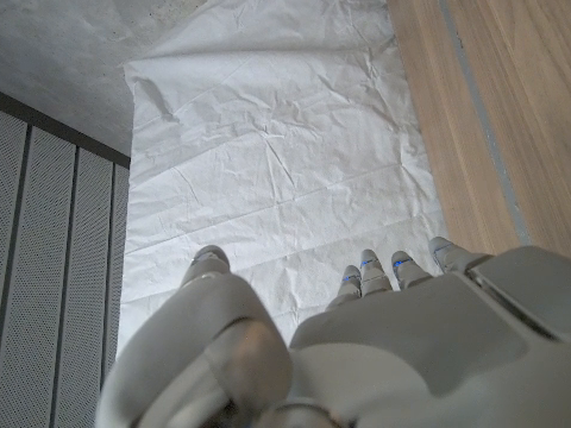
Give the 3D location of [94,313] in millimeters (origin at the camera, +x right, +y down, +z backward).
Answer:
(-917, 446, -1340)

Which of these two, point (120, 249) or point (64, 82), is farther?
point (120, 249)

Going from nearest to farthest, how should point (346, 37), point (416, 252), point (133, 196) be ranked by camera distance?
point (416, 252) < point (346, 37) < point (133, 196)

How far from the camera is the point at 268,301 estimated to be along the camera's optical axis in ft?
1.912

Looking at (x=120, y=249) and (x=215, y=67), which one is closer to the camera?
(x=215, y=67)

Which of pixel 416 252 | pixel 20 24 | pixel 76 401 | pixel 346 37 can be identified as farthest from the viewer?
pixel 76 401

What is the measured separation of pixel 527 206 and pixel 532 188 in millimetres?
18

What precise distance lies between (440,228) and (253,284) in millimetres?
413

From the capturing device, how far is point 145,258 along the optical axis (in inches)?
29.29

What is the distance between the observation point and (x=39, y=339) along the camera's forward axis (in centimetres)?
114.5

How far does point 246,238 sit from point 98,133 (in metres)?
1.326

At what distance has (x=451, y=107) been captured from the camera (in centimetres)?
35.8

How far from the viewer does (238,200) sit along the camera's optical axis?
68.0cm

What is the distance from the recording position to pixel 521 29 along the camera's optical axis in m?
0.191

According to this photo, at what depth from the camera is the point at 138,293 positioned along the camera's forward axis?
725 mm

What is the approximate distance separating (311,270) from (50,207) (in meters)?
1.339

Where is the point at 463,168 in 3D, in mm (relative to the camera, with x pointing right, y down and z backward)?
(249, -58, -351)

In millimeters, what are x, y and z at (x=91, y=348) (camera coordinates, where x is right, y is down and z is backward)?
(-907, 587, -1295)

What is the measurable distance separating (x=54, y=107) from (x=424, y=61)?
5.203ft

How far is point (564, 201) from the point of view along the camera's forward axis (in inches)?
6.82

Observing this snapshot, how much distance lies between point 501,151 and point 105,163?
5.913ft

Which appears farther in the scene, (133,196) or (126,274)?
(133,196)

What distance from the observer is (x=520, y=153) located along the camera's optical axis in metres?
0.216
